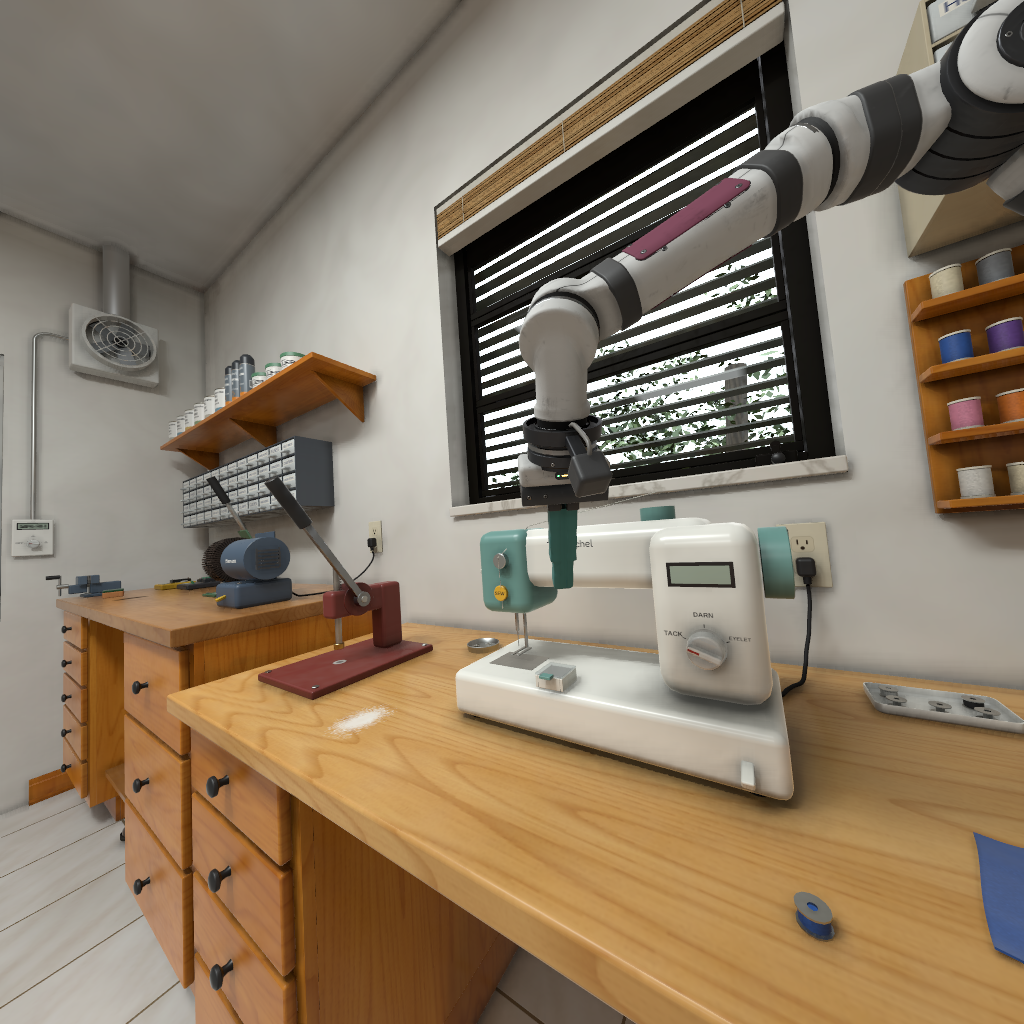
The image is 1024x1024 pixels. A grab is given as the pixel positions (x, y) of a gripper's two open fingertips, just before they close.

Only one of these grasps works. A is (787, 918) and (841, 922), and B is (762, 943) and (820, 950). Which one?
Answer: A

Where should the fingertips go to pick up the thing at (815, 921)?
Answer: [[776, 905], [857, 939]]

